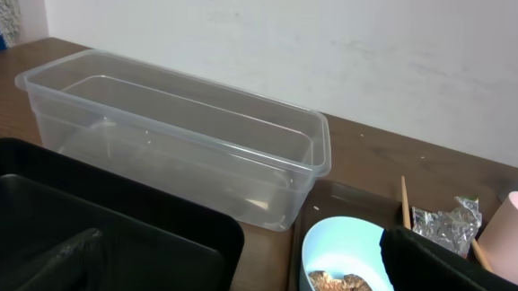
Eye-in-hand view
Left or right: which way does the chopstick at (403, 187) travel to reach the black tray at (34, 197) in this shot?
Options: right | left
Answer: left
left or right: which way does the black tray at (34, 197) go to reach the bowl at (342, 248)?
Options: right | left
Answer: right
Considering only the vertical axis of the image, is the chopstick at (403, 187) down or up from the bowl at (342, 248)?
Options: up | down
Answer: up
For the bowl at (342, 248) to reach the black tray at (34, 197), which vertical direction in the image does it need to move?
Options: down | up
Answer: up
